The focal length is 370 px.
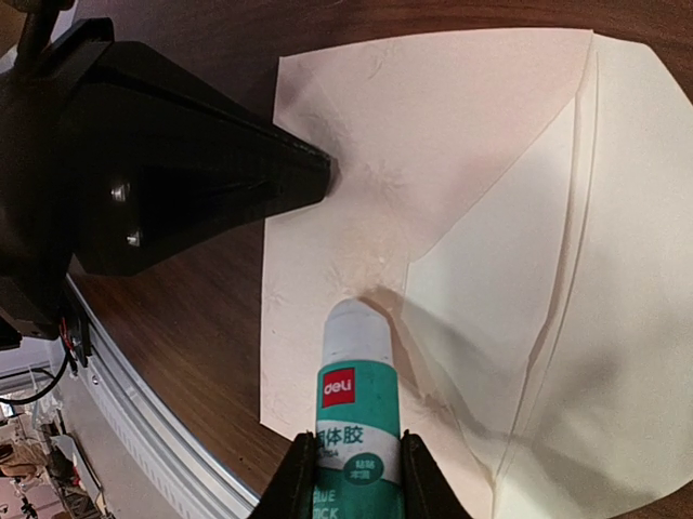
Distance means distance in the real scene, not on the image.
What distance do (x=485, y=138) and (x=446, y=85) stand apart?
0.020m

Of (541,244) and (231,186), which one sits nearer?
(541,244)

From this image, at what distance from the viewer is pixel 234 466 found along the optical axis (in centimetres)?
18.2

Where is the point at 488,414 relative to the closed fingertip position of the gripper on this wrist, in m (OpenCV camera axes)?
(0.040, -0.006, 0.008)

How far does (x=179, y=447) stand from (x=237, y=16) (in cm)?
27.0

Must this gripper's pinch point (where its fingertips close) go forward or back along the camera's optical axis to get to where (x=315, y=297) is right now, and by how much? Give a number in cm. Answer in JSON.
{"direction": "forward", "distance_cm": 4.0}

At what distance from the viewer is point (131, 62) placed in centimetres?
8.0

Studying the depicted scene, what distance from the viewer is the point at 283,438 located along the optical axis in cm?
15.4

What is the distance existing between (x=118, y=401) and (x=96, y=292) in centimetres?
10.3

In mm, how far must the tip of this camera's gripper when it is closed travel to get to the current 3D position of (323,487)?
28

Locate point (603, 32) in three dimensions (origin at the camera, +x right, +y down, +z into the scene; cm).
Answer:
(6.8, -6.1, 7.0)

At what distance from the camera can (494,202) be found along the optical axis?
94 millimetres

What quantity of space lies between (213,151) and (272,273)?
0.064 meters

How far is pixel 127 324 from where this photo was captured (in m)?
0.239

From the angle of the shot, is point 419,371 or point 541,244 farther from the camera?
point 419,371

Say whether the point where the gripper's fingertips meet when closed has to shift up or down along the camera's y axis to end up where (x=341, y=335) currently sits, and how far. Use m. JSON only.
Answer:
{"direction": "up", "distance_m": 0.032}

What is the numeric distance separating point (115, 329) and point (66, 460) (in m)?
3.309

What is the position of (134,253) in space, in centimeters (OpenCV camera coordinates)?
(-6.9, -0.1, 10.4)

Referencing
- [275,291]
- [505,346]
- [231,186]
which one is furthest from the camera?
[275,291]

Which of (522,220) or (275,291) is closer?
(522,220)

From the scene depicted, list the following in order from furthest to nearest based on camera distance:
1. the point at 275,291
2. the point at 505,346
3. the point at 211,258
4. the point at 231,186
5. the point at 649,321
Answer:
the point at 211,258, the point at 275,291, the point at 231,186, the point at 505,346, the point at 649,321

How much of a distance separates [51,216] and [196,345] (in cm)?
12.8

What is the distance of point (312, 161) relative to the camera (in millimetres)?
108

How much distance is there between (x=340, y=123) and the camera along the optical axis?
0.389ft

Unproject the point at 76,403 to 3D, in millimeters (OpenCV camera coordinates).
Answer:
(-416, 222, 416)

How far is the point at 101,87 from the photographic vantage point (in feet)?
0.234

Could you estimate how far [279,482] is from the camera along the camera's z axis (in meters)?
0.066
